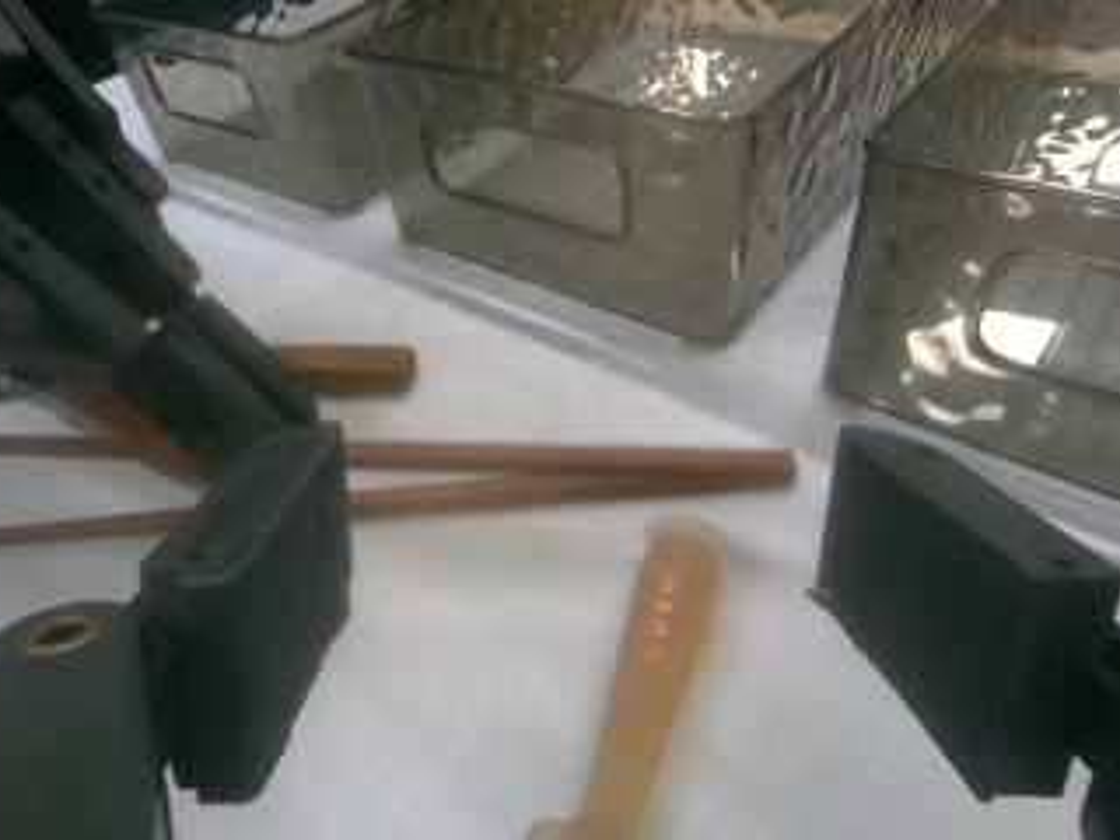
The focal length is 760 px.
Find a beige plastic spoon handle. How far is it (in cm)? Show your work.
Position in the image: (670, 596)
Edges: (615, 675), (679, 693)
Span in the image = √((679 - 615)² + (693 - 675)²) = 66 px
Actual span ≈ 1.4 cm
Depth = focal length · actual span / span in the image = 760 · 1.4 / 66 = 16.1 cm
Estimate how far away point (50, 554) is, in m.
0.22
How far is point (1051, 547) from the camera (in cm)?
7.0
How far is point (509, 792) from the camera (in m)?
0.16
